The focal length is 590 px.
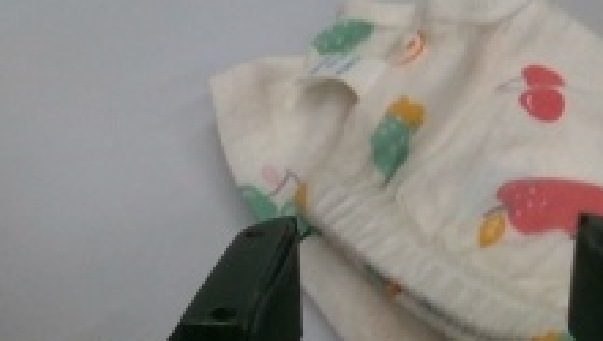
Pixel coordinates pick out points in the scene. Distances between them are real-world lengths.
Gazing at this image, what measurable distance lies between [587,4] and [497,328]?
17.3 centimetres

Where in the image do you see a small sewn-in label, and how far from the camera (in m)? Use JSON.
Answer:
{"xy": [342, 64], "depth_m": 0.208}

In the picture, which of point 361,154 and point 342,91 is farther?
point 342,91

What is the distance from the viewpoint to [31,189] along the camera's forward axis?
0.201m

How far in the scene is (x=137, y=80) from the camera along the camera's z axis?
9.10 inches

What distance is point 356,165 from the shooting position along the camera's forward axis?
18.0 centimetres

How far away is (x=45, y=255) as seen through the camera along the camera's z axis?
0.604 ft

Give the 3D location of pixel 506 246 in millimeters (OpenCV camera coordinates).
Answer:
(55, 20, 153)

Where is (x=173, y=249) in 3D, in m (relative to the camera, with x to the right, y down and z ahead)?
(-0.038, 0.024, 0.182)

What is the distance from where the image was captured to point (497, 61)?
20.2 centimetres

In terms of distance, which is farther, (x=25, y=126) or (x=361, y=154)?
(x=25, y=126)

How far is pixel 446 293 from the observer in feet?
0.469

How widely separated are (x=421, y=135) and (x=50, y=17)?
0.164 metres

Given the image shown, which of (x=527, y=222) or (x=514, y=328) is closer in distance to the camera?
(x=514, y=328)

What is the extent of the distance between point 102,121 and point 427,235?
124mm

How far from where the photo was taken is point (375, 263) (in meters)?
0.155

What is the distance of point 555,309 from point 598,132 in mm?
73

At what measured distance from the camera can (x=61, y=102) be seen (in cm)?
22.6
